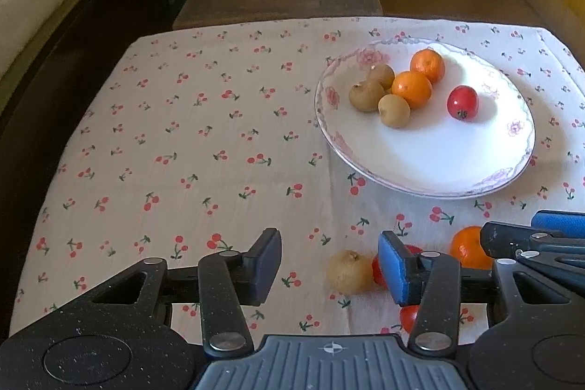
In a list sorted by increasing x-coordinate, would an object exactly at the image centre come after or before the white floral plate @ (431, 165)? Before.
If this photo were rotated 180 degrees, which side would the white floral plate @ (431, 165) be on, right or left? Left.
